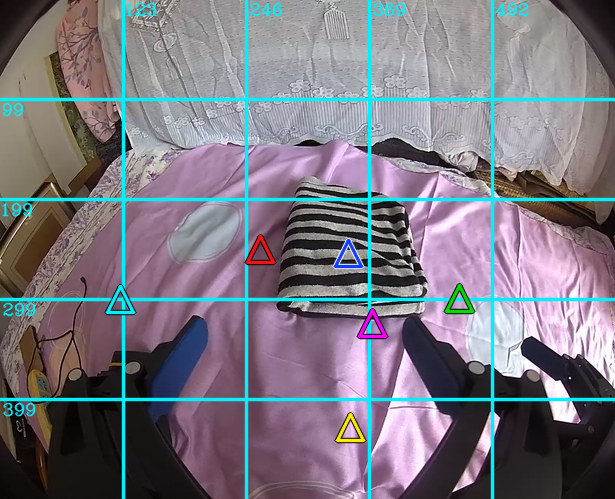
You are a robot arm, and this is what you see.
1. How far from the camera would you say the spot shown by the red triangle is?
38.7 cm
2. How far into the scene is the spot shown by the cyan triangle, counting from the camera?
32.9 cm
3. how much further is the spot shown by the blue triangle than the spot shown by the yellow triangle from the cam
9.2 cm
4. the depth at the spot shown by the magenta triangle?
31.2 cm
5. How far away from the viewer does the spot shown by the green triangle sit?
32.8 cm
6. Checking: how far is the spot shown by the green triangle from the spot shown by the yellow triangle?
26.5 cm
